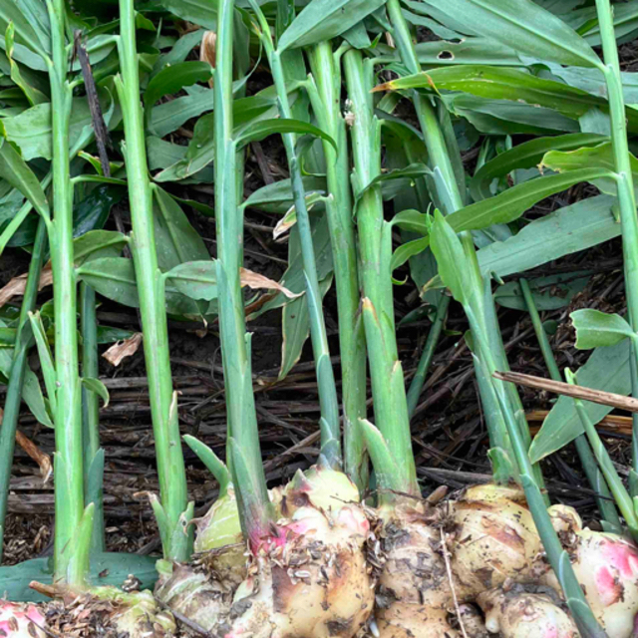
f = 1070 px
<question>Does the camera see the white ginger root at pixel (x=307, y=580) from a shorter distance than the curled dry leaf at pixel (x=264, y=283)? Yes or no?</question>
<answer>yes</answer>
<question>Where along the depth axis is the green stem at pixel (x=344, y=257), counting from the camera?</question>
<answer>around 53.7 centimetres</answer>
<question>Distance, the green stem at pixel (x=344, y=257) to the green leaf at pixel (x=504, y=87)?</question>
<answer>around 11.6 centimetres</answer>
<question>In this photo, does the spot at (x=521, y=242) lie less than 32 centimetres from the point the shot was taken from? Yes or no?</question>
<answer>no</answer>
